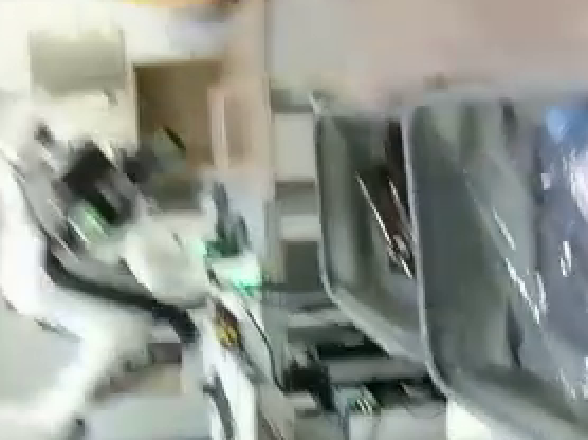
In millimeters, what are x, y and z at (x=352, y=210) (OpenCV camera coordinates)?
(70, -12, 916)

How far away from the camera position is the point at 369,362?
2625mm

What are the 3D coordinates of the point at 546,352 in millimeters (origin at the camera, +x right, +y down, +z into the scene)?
(199, 100, 573)

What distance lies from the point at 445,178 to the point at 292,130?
5.800 feet

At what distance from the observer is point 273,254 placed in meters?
2.317

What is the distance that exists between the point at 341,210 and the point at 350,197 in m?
0.018

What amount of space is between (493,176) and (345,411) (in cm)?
220.5

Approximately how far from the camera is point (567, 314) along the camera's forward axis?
1.805 ft

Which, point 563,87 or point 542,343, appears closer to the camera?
point 563,87

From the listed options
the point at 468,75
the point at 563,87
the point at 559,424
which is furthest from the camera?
the point at 468,75

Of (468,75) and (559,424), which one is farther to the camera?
(468,75)

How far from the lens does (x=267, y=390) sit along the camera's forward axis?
2.508 m

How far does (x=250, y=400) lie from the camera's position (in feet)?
8.262

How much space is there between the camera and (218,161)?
223.1 centimetres

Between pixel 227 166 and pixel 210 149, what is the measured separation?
0.401 feet

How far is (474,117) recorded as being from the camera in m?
0.564

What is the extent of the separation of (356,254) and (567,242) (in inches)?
15.66

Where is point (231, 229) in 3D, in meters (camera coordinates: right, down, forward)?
(-0.200, 0.030, 2.479)

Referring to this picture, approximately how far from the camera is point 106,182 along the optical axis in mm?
795

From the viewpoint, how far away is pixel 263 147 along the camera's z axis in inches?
78.21

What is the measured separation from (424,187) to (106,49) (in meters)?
4.132

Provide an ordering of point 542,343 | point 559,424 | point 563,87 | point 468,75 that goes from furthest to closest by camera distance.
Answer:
1. point 468,75
2. point 542,343
3. point 559,424
4. point 563,87

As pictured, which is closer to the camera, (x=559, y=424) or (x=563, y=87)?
(x=563, y=87)
